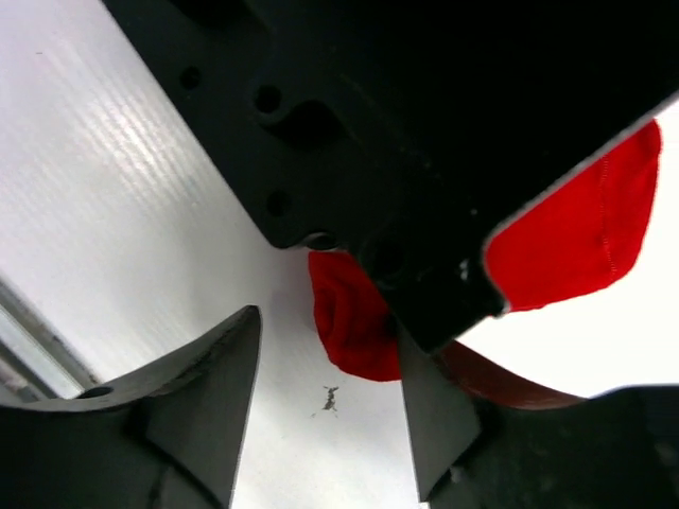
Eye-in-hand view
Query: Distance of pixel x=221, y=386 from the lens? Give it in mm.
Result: 102 millimeters
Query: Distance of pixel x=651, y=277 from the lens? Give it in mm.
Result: 191 millimeters
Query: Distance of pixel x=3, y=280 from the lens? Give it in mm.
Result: 148 millimeters
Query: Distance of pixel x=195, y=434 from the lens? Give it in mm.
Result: 85 millimeters
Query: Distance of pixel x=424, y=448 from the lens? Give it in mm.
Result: 103 millimeters
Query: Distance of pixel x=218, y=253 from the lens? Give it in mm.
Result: 157 millimeters
